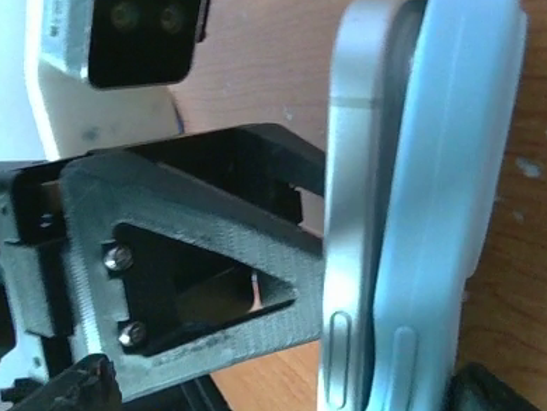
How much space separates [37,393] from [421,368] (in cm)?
5.8

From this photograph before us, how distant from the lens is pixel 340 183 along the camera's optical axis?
87 mm

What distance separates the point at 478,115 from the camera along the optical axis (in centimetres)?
7.7

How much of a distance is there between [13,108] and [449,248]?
0.707 metres

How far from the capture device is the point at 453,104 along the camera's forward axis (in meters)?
0.078

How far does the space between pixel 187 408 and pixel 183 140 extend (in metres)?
0.347

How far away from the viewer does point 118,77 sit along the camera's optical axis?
0.522 ft

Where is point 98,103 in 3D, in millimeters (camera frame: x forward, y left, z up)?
(179, 57, 34)

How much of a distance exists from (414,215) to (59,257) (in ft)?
0.349

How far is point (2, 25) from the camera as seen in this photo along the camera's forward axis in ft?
2.163

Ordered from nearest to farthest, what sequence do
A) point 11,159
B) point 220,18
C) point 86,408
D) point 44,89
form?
point 86,408 → point 44,89 → point 220,18 → point 11,159

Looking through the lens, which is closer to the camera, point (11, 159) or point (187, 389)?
point (187, 389)

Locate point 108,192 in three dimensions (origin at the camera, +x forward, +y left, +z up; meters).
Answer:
(0.136, 0.041, 0.003)

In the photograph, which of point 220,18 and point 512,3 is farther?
point 220,18

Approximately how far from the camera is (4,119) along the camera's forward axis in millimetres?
681

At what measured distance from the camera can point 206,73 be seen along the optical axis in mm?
353

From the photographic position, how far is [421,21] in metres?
0.084

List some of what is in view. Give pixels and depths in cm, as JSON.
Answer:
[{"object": "phone case", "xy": [455, 139], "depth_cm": 7.9}]
